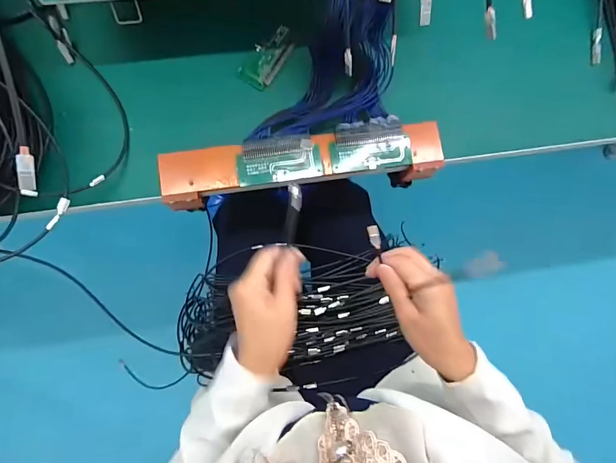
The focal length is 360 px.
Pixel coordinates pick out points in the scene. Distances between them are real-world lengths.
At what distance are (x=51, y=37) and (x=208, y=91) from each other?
0.598 ft

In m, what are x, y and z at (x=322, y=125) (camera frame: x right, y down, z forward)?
(0.018, -0.129, 0.438)

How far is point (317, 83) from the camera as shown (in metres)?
0.434

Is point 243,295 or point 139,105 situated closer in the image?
point 243,295

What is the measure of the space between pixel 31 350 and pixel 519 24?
1.842 m

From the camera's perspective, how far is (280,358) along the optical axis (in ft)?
1.156

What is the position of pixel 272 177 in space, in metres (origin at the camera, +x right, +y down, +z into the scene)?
(-0.042, -0.064, 0.425)

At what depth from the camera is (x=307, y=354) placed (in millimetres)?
496

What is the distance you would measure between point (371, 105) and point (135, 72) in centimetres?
29.6

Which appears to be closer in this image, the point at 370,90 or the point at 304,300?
the point at 370,90

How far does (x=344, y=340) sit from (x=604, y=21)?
0.551 meters

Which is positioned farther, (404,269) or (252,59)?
(252,59)

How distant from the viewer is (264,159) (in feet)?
1.395

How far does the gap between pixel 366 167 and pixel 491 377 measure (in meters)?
0.261

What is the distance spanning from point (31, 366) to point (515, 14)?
1.918 m

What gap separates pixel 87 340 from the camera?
152.3cm

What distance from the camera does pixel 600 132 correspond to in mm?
497

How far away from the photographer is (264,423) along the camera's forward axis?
0.334 metres

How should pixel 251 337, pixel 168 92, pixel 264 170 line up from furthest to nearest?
pixel 168 92 > pixel 264 170 > pixel 251 337

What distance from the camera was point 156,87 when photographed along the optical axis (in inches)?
18.17

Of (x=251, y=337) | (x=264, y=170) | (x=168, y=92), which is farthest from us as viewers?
(x=168, y=92)

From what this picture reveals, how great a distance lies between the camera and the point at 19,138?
356 mm

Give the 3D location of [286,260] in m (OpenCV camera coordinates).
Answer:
(-0.022, 0.029, 0.371)
